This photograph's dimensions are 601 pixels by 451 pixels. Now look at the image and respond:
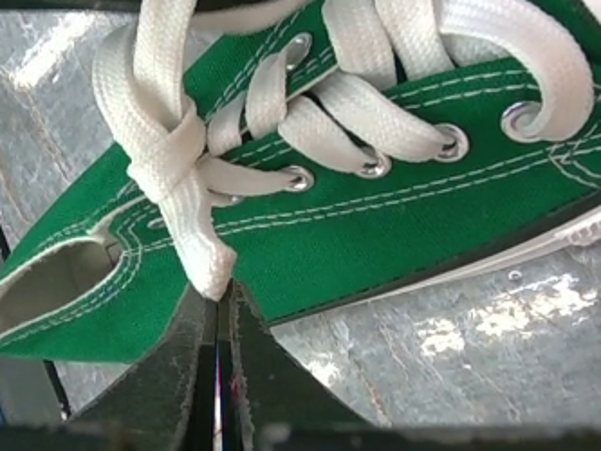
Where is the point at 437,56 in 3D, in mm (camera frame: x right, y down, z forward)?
(26, -33, 140)

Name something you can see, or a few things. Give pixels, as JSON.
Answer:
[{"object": "lace strand", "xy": [197, 226]}]

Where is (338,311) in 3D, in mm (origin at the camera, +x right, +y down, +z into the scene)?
(11, 27, 224)

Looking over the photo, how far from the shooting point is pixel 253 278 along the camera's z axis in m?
0.193

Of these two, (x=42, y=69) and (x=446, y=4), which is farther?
(x=42, y=69)

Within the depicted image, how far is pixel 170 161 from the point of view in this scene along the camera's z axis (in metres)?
0.142

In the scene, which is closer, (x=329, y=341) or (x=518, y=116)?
(x=518, y=116)

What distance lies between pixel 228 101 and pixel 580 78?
7.1cm

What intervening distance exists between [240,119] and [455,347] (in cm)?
9.6

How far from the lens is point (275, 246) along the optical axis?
183 mm

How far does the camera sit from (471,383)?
20.3cm

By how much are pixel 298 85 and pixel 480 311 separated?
3.44 inches

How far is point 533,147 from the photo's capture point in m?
0.142

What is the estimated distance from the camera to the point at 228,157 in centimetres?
15.3

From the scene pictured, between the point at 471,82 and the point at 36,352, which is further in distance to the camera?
the point at 36,352

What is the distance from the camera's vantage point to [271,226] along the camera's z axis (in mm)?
179

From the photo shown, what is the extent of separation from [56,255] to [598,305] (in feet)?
0.494

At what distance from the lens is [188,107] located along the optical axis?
0.477 ft
